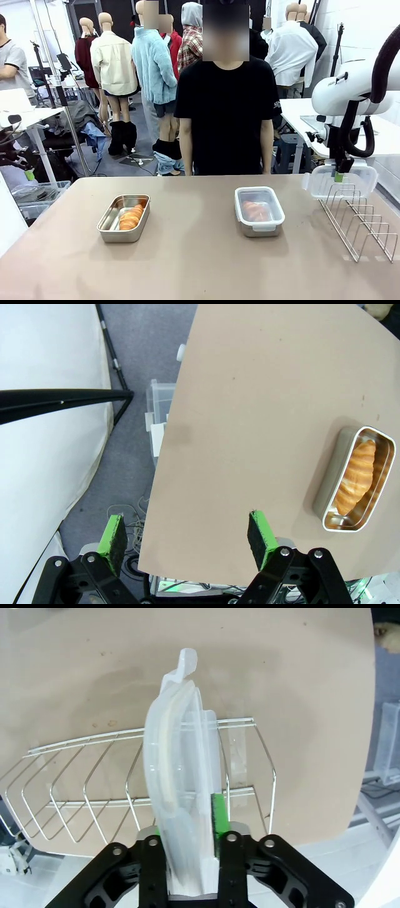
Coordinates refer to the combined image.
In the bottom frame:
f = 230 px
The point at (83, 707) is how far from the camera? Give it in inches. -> about 9.3 in
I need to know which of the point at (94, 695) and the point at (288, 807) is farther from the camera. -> the point at (288, 807)
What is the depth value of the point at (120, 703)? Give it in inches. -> about 9.1 in
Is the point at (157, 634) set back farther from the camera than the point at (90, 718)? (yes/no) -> no
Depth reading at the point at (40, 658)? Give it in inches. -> about 8.3 in
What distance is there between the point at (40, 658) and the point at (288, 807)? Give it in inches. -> about 14.6 in
